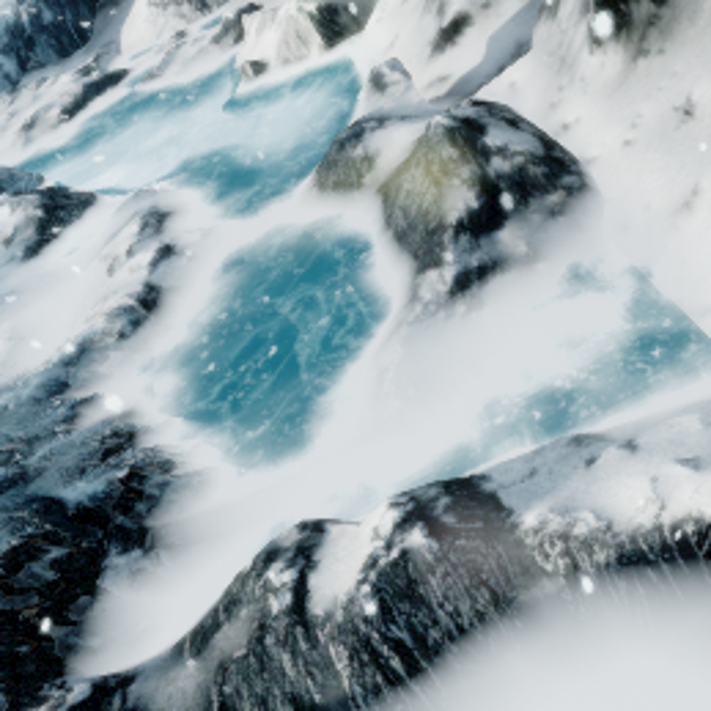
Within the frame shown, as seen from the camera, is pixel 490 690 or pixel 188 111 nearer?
pixel 490 690

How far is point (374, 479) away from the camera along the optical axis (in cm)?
452

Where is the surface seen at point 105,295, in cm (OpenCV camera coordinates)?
(-195, -50, 730)

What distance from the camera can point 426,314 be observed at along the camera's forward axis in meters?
5.05

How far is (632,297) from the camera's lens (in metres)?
4.52

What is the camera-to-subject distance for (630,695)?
312 centimetres

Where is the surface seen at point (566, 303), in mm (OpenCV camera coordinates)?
(1181, -292, 4719)

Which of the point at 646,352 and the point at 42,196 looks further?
the point at 42,196

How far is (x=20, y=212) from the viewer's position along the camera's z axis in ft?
30.2

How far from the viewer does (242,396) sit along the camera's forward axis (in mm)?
5918

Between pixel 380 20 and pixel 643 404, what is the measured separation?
6538mm

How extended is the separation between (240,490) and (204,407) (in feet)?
3.79

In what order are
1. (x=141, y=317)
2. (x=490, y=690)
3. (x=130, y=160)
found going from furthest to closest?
1. (x=130, y=160)
2. (x=141, y=317)
3. (x=490, y=690)

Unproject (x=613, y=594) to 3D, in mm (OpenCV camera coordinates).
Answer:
(981, 891, 3226)

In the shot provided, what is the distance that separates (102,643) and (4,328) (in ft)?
14.0

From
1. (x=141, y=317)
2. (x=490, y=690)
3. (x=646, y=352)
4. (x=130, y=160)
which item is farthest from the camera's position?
(x=130, y=160)

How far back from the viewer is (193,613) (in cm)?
442

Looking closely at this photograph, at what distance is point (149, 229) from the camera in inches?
311

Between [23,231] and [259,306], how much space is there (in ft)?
11.7

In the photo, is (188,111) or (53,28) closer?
(188,111)

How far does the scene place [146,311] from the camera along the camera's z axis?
673 centimetres

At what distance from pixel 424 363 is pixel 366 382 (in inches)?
15.0

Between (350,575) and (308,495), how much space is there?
3.61 feet
